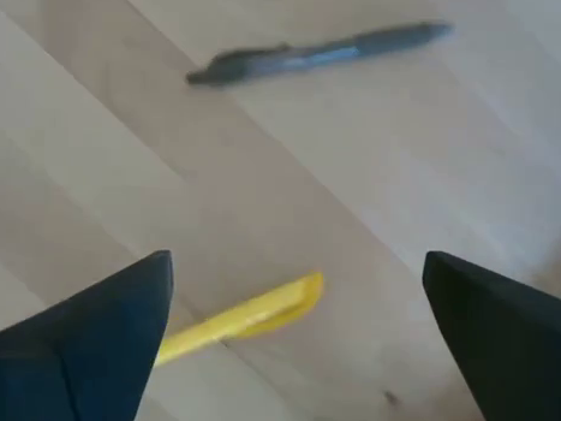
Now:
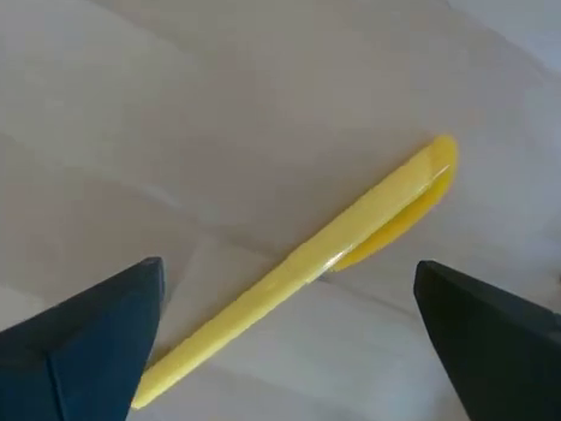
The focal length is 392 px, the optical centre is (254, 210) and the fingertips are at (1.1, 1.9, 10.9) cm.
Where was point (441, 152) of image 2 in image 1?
[312, 283]
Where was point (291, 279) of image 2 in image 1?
[204, 335]
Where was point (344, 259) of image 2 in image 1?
[239, 333]
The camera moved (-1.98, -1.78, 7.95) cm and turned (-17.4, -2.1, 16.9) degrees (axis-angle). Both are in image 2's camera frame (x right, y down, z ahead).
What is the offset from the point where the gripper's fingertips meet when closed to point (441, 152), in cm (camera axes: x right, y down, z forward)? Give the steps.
Match in image 1: (312, 283)
Lens distortion: small
With the camera's turn undone = (312, 283) rotated by (17.4, 2.1, -16.9) degrees = (328, 142)
Shift in x = 328 - 441 = -113 px
Pixels from centre = 328 - 254 = 74 px
Depth = (focal length × move right - pixels from centre × move ahead) / shift = (392 × (-1.98) - 74 × 7.95) / (-113) = (-776.16 - 588.3) / (-113) = -1364.46 / (-113) = 12.1 cm
Right of the camera = (x - centre x) × depth / focal length = (441 - 254) × 12.1 / 392 = 5.8 cm
Down from the camera = (y - centre y) × depth / focal length = (152 - 210) × 12.1 / 392 = -1.8 cm
Offset = (right, down, depth) - fingertips = (5.8, -1.8, 12.1) - (1.1, 1.9, 10.9) = (4.7, -3.7, 1.2) cm
Between the fingers? no
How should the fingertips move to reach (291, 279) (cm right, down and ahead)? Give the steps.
Match in image 1: (204, 335)
Lens distortion: small
With the camera's turn undone = (204, 335) rotated by (17.4, 2.1, -16.9) degrees = (240, 220)
Shift in y = 220 - 279 = -59 px
Pixels from centre = 220 - 210 = 10 px
Depth = (focal length × move down - pixels from centre × move ahead) / shift = (392 × (-1.78) - 10 × 7.95) / (-59) = (-697.76 - 79.5) / (-59) = -777.26 / (-59) = 13.2 cm
Right of the camera = (x - centre x) × depth / focal length = (291 - 254) × 13.2 / 392 = 1.2 cm
Down from the camera = (y - centre y) × depth / focal length = (279 - 210) × 13.2 / 392 = 2.3 cm
Offset = (right, down, depth) - fingertips = (1.2, 2.3, 13.2) - (1.1, 1.9, 10.9) = (0.1, 0.4, 2.3) cm
Between the fingers? no
